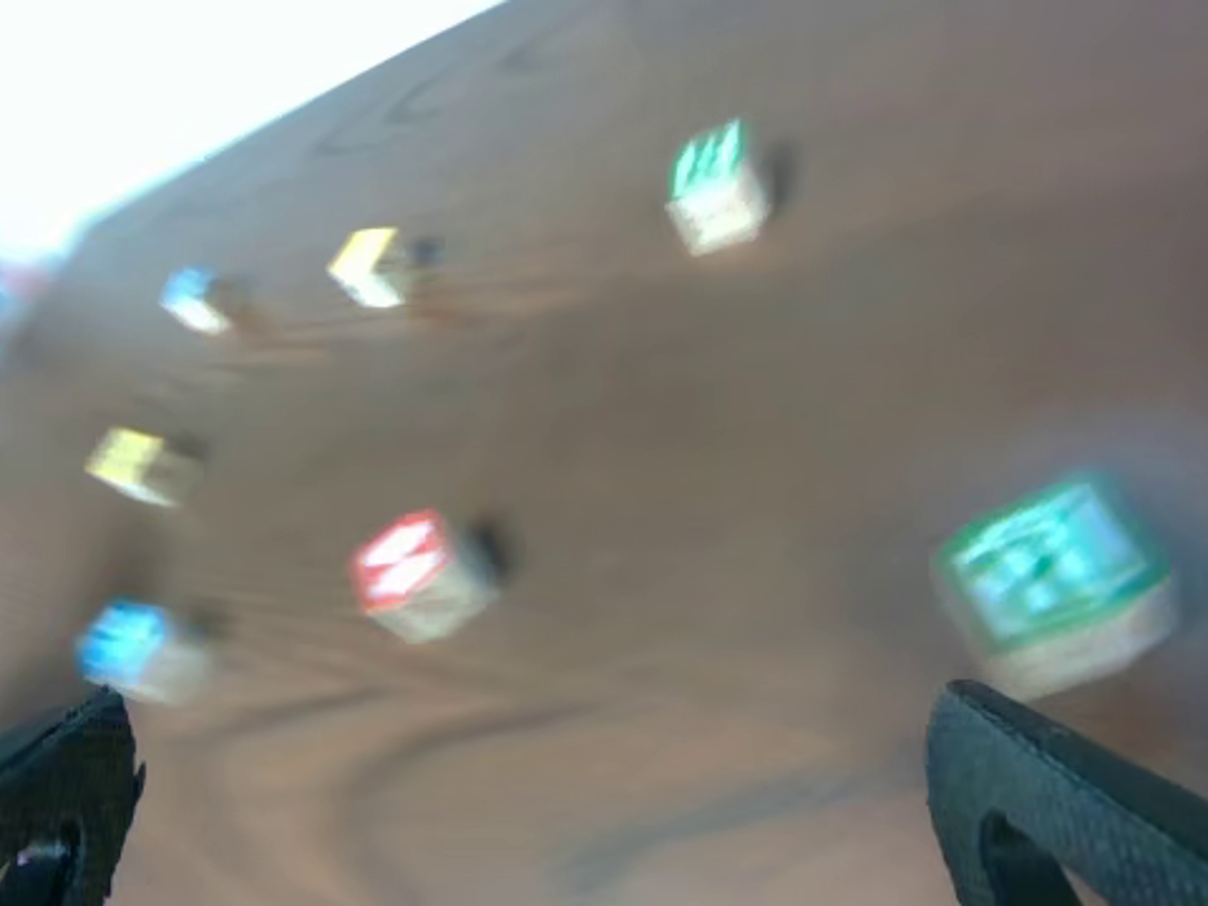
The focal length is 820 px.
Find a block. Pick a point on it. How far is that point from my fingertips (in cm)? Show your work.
Where the fingertips would meet: pixel (516, 749), depth ≈ 9.5 cm
Block: pixel (1055, 575), depth ≈ 17.1 cm
Ahead = object depth - fingertip depth = 17.1 - 9.5 = 7.6 cm
Right of the fingertips ≈ 11.4 cm
Down from the fingertips ≈ -0.8 cm
Total distance = √(ahead² + right² + down²) = √(7.6² + 11.4² + (-0.8)²) = 13.7 cm
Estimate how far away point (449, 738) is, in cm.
27.1
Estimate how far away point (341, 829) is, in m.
0.276
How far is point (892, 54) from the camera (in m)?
0.335
